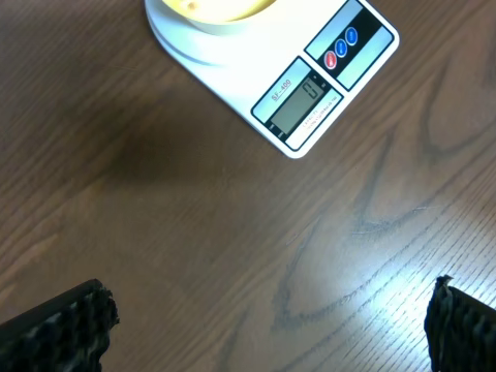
**Question:** Is the gripper's aim off the scale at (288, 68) by no more than 20 millimetres?
a. No b. Yes
**Answer:** a

**Question:** So how far away from us is the scale in this picture?
a. 93 millimetres b. 166 millimetres c. 52 millimetres d. 296 millimetres
**Answer:** d

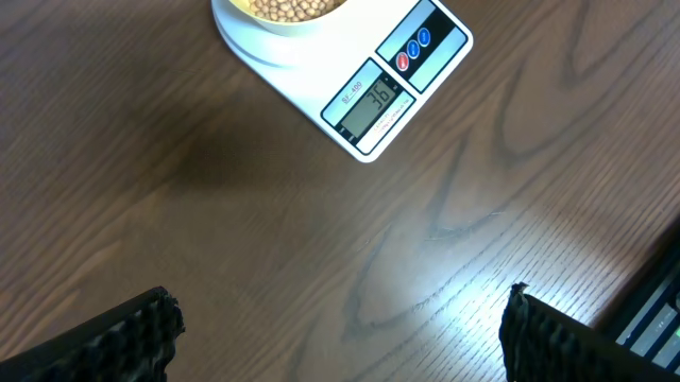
**Question:** So how far away from us is the scale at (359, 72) in this picture?
a. 134 millimetres b. 297 millimetres c. 441 millimetres d. 200 millimetres
**Answer:** b

